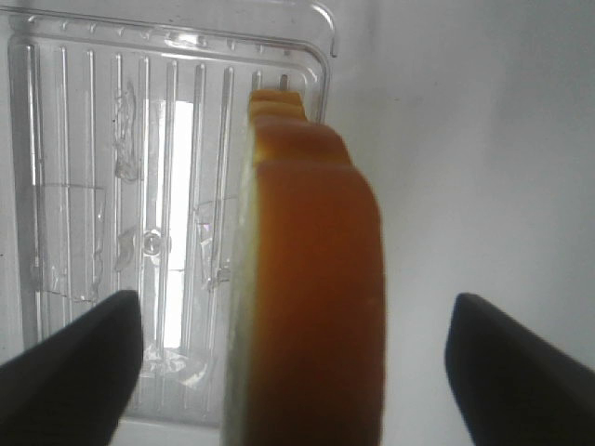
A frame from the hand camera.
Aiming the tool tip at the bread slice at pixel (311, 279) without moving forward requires 0 centimeters to the right and 4 centimeters up.
